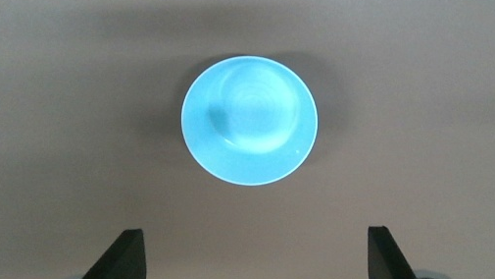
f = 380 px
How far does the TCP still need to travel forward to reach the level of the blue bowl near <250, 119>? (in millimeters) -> It's 220 mm.
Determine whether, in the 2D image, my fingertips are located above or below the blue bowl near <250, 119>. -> The fingertips appear below the blue bowl near <250, 119> in the 2D image.
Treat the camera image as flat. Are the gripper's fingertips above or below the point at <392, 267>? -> The gripper's fingertips appear above the point at <392, 267> in the camera image.
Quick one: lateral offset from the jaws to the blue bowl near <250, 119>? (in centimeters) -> 1.9 cm left, approximately.
